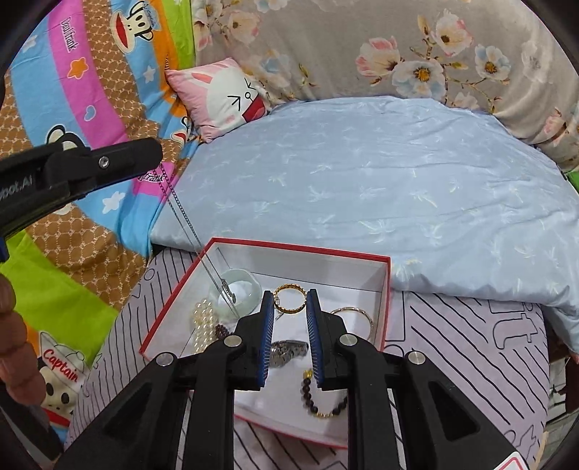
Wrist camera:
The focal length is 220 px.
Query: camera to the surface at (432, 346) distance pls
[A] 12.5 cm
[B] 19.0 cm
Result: [B]
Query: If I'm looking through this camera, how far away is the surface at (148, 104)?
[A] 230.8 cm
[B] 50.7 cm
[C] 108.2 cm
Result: [B]
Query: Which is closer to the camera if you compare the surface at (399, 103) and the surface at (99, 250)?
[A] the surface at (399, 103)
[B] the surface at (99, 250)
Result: [B]
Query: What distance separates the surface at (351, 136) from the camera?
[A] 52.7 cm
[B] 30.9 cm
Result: [A]
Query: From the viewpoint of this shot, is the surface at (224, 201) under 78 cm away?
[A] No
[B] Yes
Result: [B]
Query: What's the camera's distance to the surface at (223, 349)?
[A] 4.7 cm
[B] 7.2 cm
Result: [B]
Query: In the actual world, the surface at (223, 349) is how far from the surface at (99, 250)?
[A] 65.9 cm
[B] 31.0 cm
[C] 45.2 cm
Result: [C]
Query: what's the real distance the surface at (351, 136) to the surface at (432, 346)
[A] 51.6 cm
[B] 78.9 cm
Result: [A]
